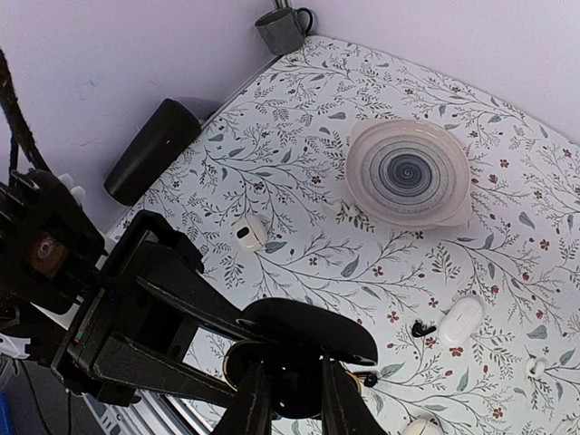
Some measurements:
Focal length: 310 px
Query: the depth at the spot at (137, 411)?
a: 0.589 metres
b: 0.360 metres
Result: b: 0.360 metres
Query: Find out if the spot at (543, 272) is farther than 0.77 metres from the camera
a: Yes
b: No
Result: b: No
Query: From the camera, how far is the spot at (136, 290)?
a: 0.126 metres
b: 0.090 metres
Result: a: 0.126 metres
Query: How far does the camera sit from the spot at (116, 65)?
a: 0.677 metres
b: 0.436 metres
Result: b: 0.436 metres
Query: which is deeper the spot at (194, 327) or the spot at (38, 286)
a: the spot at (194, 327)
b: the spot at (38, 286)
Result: a: the spot at (194, 327)
